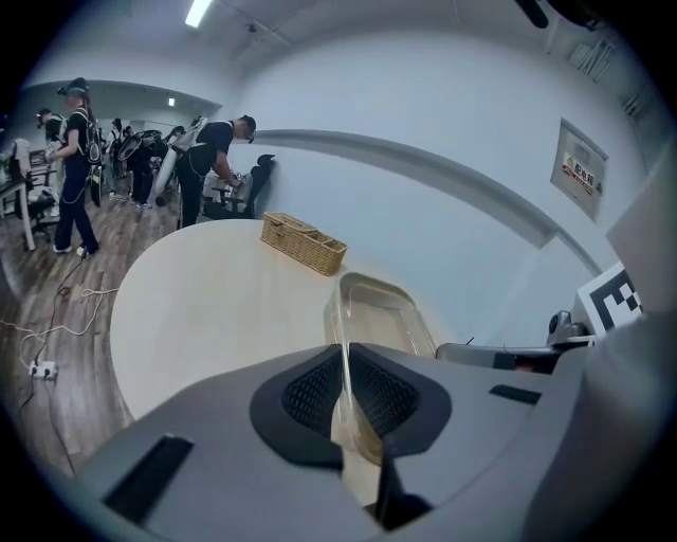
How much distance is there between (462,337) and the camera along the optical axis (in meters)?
0.965

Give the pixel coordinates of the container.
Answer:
(383, 314)

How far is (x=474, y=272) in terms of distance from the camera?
88.6 centimetres

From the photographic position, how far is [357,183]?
1196mm

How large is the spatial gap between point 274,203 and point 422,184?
1533mm

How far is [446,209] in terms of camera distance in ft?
2.999

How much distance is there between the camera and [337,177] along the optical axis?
1267mm

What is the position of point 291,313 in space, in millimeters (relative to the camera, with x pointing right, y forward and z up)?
(-98, 306, -91)

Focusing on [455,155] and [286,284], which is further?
[455,155]

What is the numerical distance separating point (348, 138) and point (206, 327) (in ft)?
4.863

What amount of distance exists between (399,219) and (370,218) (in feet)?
0.723

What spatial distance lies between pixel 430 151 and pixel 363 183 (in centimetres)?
54.2

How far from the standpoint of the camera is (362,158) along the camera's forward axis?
3.711ft

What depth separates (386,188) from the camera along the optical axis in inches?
42.99

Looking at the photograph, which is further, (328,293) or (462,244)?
(462,244)

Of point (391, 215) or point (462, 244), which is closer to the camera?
point (462, 244)

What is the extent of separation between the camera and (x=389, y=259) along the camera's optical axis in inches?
46.21

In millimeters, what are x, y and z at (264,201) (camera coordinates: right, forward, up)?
(-930, 1788, 833)
